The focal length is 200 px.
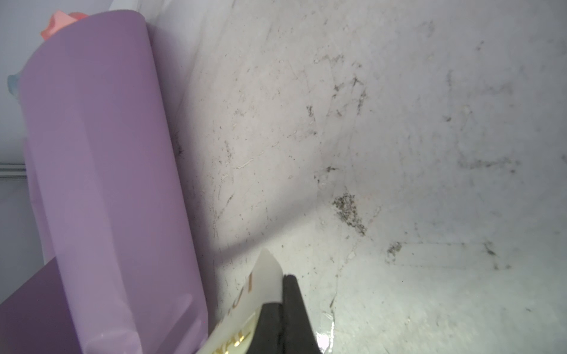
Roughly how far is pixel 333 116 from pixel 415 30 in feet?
0.204

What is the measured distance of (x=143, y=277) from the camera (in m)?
0.146

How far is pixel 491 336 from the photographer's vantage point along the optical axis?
0.338ft

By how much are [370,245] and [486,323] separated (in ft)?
0.198

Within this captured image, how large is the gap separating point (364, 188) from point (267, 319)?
0.092m

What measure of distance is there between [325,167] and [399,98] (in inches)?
2.31

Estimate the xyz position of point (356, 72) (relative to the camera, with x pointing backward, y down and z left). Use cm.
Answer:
(-12.9, -6.4, -4.8)

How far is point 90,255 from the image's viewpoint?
0.141 metres

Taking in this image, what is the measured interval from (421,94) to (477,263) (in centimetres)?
8.8

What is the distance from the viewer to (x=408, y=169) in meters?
0.118

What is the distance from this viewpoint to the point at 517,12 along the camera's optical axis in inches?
3.72

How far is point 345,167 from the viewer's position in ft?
0.442

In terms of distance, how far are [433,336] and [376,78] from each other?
14.3 cm

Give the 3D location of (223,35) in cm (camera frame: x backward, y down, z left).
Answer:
(-18.5, -12.5, 5.7)

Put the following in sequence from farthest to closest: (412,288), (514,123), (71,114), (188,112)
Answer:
1. (188,112)
2. (71,114)
3. (412,288)
4. (514,123)

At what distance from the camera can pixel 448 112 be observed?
10.8 centimetres

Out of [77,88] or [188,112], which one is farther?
[188,112]

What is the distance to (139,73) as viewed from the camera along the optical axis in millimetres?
169

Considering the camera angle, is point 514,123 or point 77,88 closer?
point 514,123

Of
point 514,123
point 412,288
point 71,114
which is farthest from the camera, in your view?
point 71,114

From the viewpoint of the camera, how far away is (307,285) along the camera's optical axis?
0.150 meters

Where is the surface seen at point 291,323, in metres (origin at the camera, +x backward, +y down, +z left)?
(-0.066, 0.045, -0.003)

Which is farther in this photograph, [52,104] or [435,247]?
[52,104]
